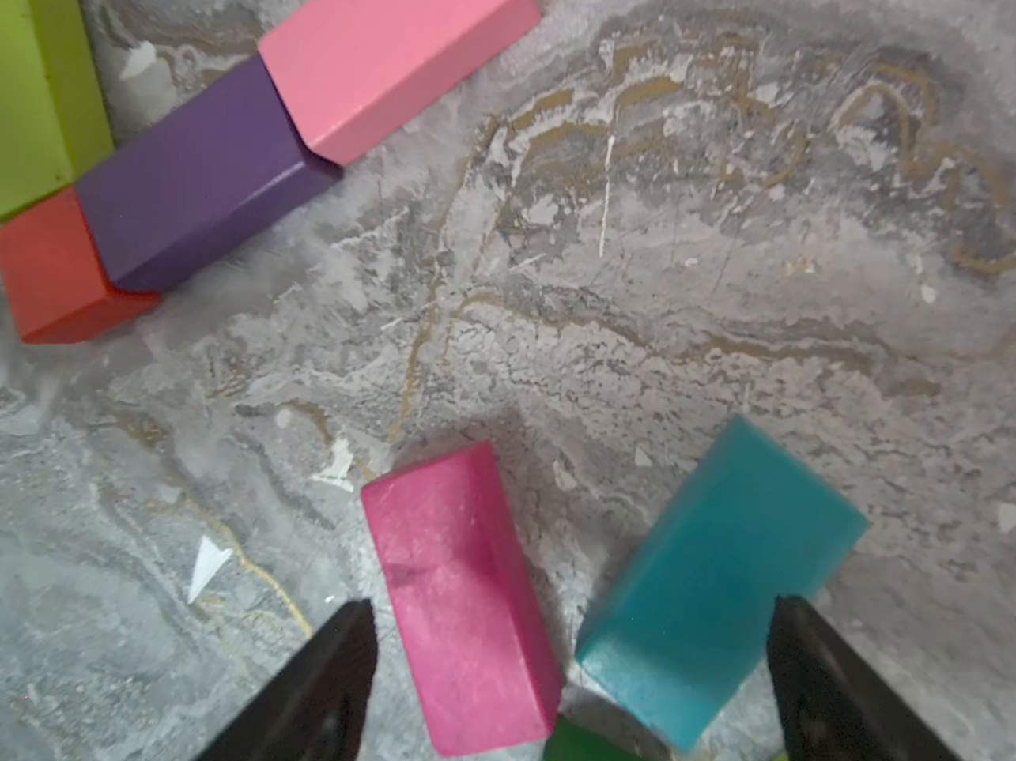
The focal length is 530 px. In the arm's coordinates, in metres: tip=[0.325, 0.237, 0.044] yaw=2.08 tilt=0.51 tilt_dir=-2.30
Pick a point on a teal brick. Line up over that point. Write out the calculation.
Teal brick: pixel (752, 536)
Going straight down, the gripper lands at: (605, 560)
Gap right in the image ≈ 0.031 m
Gap up in the image ≈ 0.013 m
Image right, in the arm's axes = (cos(yaw), sin(yaw)) = (cos(2.08), sin(2.08)) = (-0.487, 0.873)
Image up, in the arm's axes = (-sin(yaw), cos(yaw)) = (-0.873, -0.487)
Move = gap right * image right + gap up * image up = 0.031 * (-0.487, 0.873) + 0.013 * (-0.873, -0.487) = (-0.026, 0.021) m
Goal = tip + move = (0.325, 0.237) + (-0.026, 0.021) = (0.299, 0.258) m
Length of the move = sqrt((-0.026)^2 + 0.021^2) = 0.033 m
Lined up already (within 0.02 m)? 0.033 >= 0.02, so no
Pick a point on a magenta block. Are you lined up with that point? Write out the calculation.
Magenta block: pixel (436, 509)
Going straight down, the gripper lands at: (605, 560)
Gap right in the image ≈ -0.036 m
Gap up in the image ≈ 0.014 m
Image right, in the arm's axes = (cos(yaw), sin(yaw)) = (cos(2.08), sin(2.08)) = (-0.487, 0.873)
Image up, in the arm's axes = (-sin(yaw), cos(yaw)) = (-0.873, -0.487)
Move = gap right * image right + gap up * image up = -0.036 * (-0.487, 0.873) + 0.014 * (-0.873, -0.487) = (0.005, -0.038) m
Goal = tip + move = (0.325, 0.237) + (0.005, -0.038) = (0.330, 0.199) m
Length of the move = sqrt(0.005^2 + (-0.038)^2) = 0.038 m
Lined up (within 0.02 m)? 0.038 >= 0.02, so no
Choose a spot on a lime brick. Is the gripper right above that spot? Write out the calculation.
Lime brick: pixel (9, 12)
Going straight down, the gripper lands at: (605, 560)
Gap right in the image ≈ -0.154 m
Gap up in the image ≈ 0.127 m
Image right, in the arm's axes = (cos(yaw), sin(yaw)) = (cos(2.08), sin(2.08)) = (-0.487, 0.873)
Image up, in the arm's axes = (-sin(yaw), cos(yaw)) = (-0.873, -0.487)
Move = gap right * image right + gap up * image up = -0.154 * (-0.487, 0.873) + 0.127 * (-0.873, -0.487) = (-0.036, -0.196) m
Goal = tip + move = (0.325, 0.237) + (-0.036, -0.196) = (0.289, 0.041) m
Length of the move = sqrt((-0.036)^2 + (-0.196)^2) = 0.199 m
Lined up (within 0.02 m)? 0.199 >= 0.02, so no
